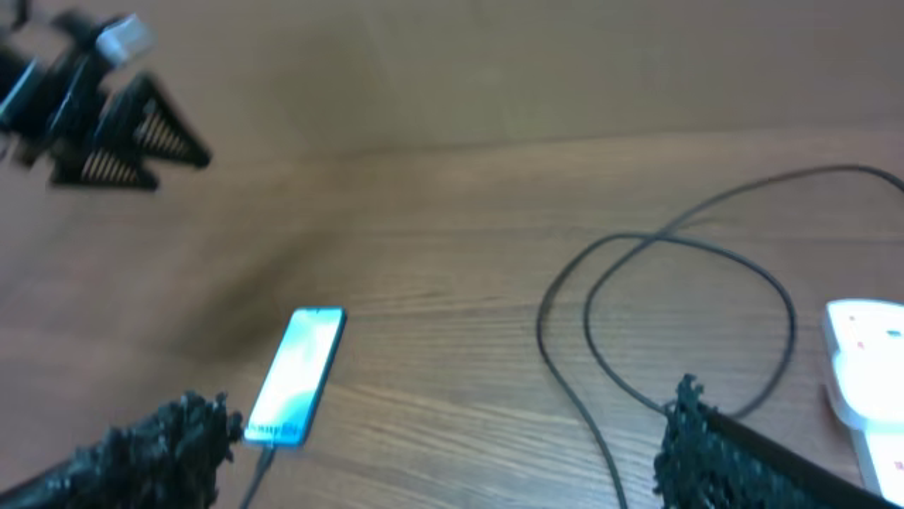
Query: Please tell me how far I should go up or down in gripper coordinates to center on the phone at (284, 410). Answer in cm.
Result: 28.3 down
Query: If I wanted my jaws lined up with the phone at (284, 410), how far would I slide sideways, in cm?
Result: 17.5 to the left
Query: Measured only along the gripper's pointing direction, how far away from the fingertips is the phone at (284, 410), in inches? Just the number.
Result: 11.8
